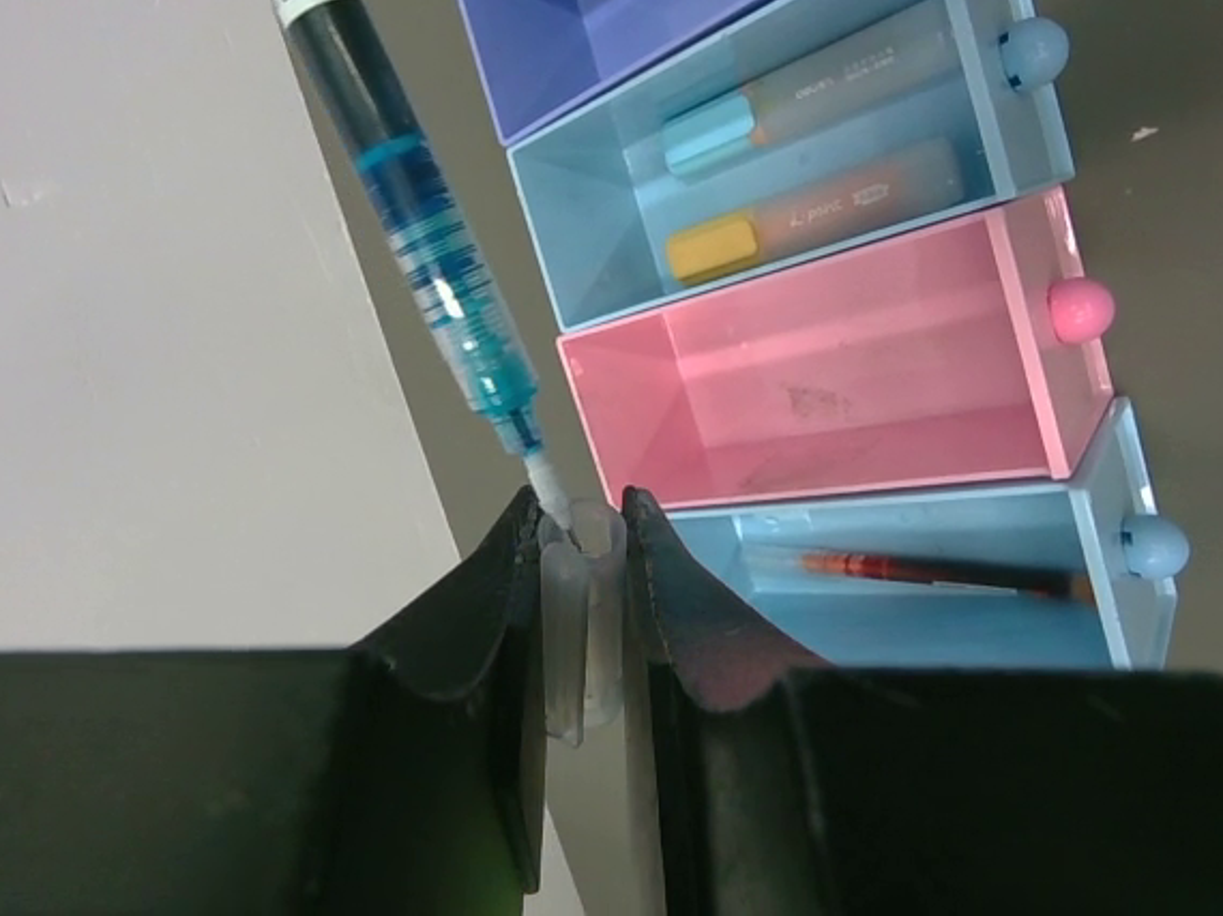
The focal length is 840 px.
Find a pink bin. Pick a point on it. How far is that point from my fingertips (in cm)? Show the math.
Where the fingertips would meet: at (587, 510), depth ≈ 14.9 cm
Pink bin: at (906, 359), depth ≈ 31.2 cm
Forward = object depth - fingertip depth = 31.2 - 14.9 = 16.3 cm
Right of the fingertips ≈ 12.0 cm
Down from the fingertips ≈ -3.5 cm
Straight-line distance = √(forward² + right² + down²) = √(16.3² + 12.0² + (-3.5)²) = 20.5 cm
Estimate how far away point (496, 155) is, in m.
0.42
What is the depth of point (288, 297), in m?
0.48
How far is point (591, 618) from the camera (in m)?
0.12
